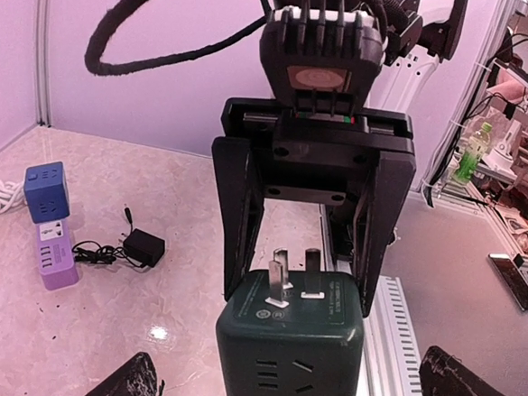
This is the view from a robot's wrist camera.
To get the blue cube seen at [44, 184] centred in the shot as soon as possible, should the camera turn left or right? Answer: left
If I slice the image with a vertical cut through the gripper, which piece, right or left, would contain the blue cube seen at [44, 184]? Answer: left
